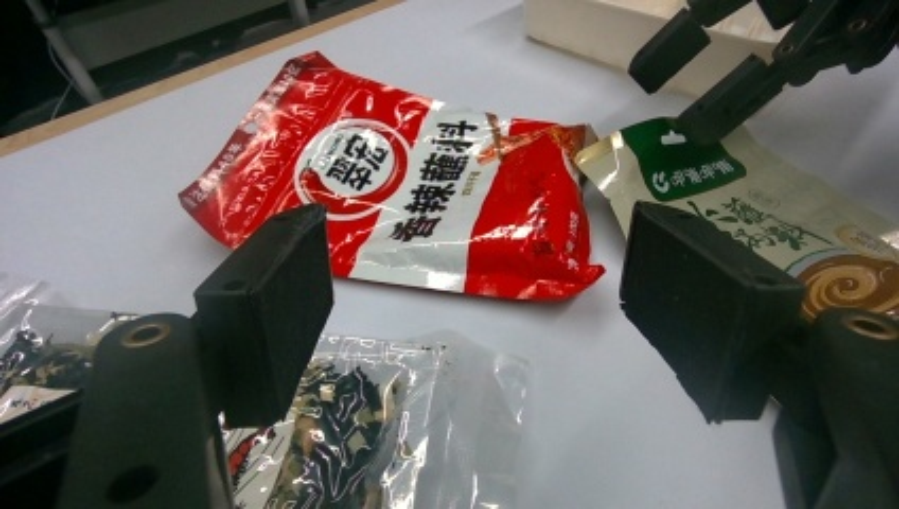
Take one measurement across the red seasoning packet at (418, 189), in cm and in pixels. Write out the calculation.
Physical size: about 21.0 cm
Edge pixels: (229, 138), (587, 235)
Size in the image = sqrt((587 - 229)^2 + (235 - 138)^2) = 371 px
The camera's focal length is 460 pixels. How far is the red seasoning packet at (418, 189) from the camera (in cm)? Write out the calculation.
Depth = focal length * physical size / size in the image = 460 * 21.0 / 371 = 26.0 cm
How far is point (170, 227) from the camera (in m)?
0.263
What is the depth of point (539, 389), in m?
0.190
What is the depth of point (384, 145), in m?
0.292
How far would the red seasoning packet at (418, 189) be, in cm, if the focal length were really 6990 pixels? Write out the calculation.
Depth = focal length * physical size / size in the image = 6990 * 21.0 / 371 = 395.7 cm
